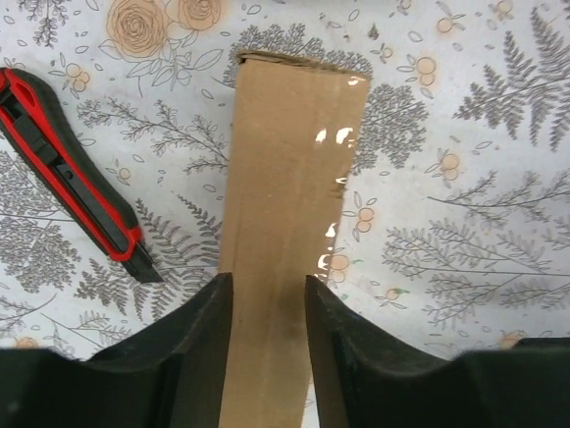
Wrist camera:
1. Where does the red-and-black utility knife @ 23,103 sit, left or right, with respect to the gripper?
left
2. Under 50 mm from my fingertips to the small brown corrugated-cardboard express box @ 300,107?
no
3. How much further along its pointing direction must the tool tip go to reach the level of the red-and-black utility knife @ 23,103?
5.3 in
